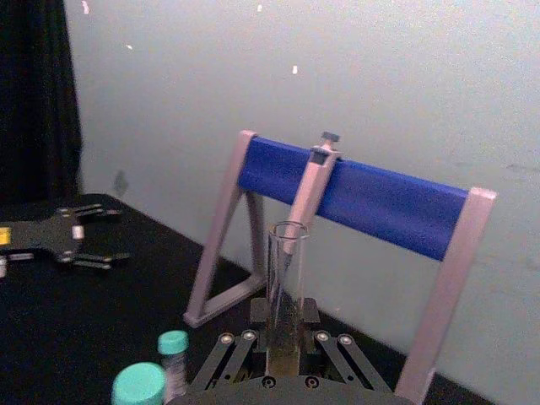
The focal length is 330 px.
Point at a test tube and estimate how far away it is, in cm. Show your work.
Location: (278, 358)
Edge pixels: (267, 298), (303, 299)
Apparent size = sqrt((303 - 267)^2 + (299 - 298)^2) = 36 px
Physical size: about 1.5 cm
Distance = focal length * physical size / apparent size = 330 * 1.5 / 36 = 13.8 cm
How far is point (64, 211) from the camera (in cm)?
41.6
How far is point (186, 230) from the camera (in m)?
0.732
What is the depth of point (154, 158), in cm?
75.2
